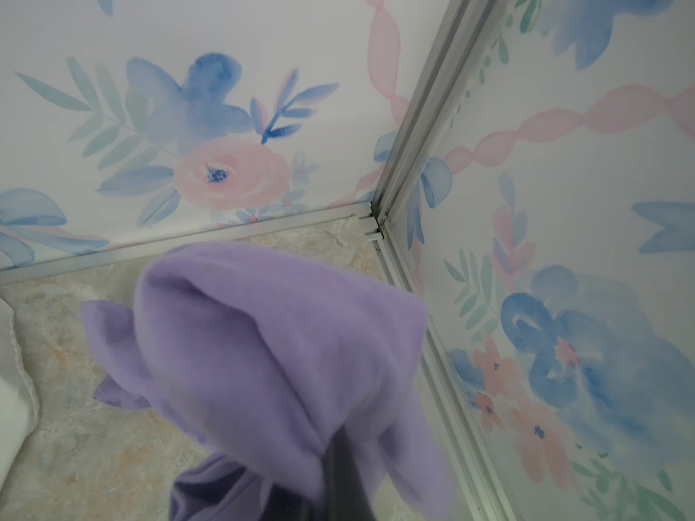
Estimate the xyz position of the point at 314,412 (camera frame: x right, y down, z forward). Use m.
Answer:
(-0.008, 0.033, 0.068)

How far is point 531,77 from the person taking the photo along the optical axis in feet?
0.854

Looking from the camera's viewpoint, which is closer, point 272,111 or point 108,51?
point 108,51

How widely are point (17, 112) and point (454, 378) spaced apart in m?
0.554

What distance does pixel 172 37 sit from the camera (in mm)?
220

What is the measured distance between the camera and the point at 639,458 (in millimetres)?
245

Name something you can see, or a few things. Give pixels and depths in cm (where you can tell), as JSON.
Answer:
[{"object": "cloth", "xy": [273, 351]}, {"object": "metal corner post", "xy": [413, 149], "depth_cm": 39.1}]

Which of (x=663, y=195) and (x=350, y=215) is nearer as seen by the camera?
(x=663, y=195)

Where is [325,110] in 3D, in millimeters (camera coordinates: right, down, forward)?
(-27, -159, 329)

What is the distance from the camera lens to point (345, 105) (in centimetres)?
33.3

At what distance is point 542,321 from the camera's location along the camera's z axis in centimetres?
29.9

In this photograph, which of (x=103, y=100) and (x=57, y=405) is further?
(x=57, y=405)

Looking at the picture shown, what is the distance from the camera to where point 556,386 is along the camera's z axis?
0.976 ft

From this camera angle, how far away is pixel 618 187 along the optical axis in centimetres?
22.3

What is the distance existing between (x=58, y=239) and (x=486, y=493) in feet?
1.985

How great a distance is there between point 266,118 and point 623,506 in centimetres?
45.6

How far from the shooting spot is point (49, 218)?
309mm

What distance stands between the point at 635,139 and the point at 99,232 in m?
0.533
